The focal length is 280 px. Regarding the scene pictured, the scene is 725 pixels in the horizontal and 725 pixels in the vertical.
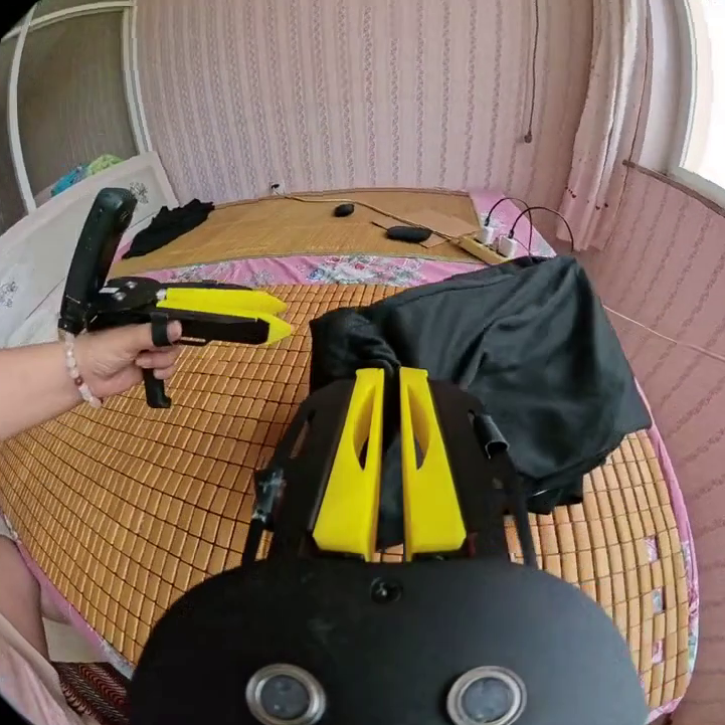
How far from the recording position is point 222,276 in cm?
87.7

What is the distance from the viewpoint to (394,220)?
3.512ft

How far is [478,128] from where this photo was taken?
1.185 m

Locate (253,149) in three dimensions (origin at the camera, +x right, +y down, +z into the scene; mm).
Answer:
(-703, -1317, 1410)

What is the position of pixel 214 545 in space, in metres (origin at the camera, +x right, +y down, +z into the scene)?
(-0.221, 0.260, 0.330)

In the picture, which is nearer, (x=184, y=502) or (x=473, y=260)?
(x=184, y=502)

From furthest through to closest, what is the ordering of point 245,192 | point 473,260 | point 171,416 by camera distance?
1. point 245,192
2. point 473,260
3. point 171,416

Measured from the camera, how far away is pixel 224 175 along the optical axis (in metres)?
1.537

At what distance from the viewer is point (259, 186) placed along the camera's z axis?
62.63 inches

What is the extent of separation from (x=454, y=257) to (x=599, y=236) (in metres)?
1.265

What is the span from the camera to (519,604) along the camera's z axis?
36 mm

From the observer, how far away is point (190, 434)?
1.526 ft

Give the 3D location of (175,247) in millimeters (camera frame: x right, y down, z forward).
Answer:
(-940, -567, 1182)

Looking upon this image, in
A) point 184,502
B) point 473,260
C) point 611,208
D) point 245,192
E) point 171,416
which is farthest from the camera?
point 245,192

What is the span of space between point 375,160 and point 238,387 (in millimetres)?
1552

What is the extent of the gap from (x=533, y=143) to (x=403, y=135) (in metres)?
0.772

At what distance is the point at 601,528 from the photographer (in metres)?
0.279

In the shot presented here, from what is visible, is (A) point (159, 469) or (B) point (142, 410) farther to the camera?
(B) point (142, 410)

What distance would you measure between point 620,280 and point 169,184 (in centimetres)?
299.6

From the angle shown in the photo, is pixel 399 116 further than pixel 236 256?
Yes

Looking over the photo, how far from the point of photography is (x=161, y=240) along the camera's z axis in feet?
4.159

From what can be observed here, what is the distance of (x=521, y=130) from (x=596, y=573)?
1.951 meters

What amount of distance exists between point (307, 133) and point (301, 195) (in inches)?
15.40
